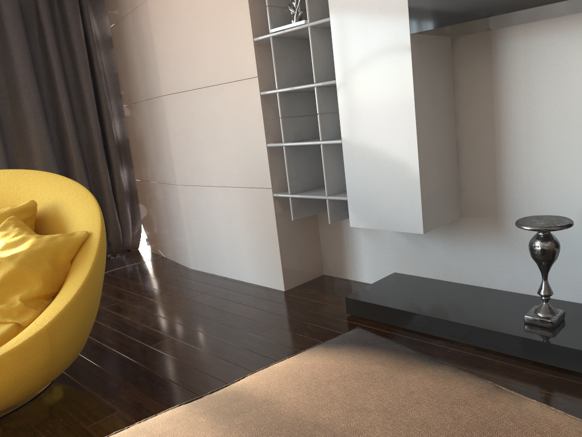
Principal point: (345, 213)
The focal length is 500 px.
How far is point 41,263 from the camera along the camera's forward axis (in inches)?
85.8

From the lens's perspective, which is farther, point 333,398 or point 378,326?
point 378,326

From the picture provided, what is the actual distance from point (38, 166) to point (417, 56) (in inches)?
132

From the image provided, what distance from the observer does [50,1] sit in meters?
4.14

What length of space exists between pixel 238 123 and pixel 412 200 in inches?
55.4

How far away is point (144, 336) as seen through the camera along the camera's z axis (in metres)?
2.84

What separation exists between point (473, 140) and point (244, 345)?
1.61 metres

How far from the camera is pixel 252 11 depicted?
3.03 meters

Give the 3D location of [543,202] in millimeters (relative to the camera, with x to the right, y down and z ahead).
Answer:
(973, -53, 2469)

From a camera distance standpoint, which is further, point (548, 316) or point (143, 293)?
point (143, 293)

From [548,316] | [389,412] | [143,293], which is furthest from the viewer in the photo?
[143,293]

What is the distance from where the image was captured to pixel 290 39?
3038mm

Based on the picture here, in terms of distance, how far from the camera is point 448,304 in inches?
102

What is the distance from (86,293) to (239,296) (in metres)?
1.30

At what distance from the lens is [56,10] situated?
420cm

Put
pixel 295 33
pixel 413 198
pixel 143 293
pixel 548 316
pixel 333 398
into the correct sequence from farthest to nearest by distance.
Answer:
pixel 143 293 → pixel 295 33 → pixel 413 198 → pixel 548 316 → pixel 333 398

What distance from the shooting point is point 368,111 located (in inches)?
102

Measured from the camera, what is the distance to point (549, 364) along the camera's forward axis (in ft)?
6.90

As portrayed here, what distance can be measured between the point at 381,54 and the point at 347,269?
1.55 meters

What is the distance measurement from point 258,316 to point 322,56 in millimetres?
1549

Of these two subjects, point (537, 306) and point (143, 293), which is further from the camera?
point (143, 293)

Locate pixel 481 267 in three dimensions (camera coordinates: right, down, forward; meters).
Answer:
(0.75, 0.30, 2.77)

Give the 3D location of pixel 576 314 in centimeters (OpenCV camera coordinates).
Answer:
(107, 47, 232)
